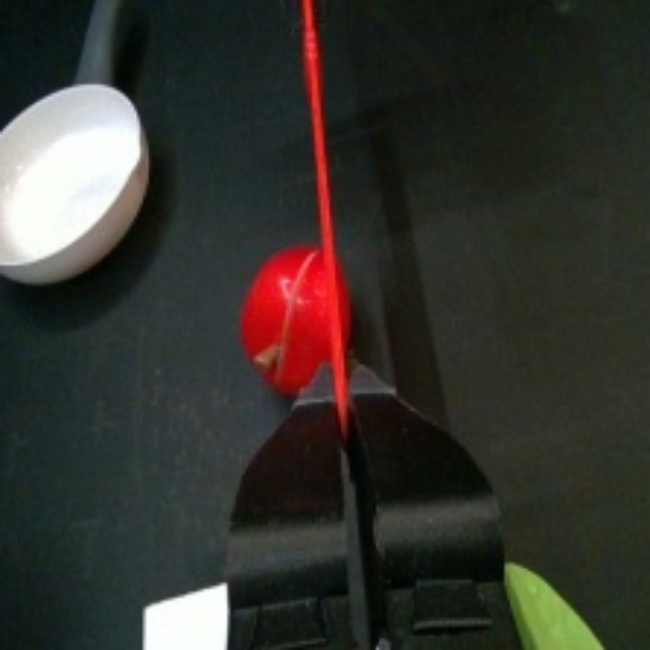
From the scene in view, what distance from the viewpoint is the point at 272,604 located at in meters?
0.074

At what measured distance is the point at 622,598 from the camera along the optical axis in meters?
0.186

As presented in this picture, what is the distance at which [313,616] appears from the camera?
0.074m

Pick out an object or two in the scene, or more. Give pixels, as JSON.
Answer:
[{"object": "knife", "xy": [322, 176]}, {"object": "apple", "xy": [298, 316]}]

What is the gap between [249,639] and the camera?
7.5 cm
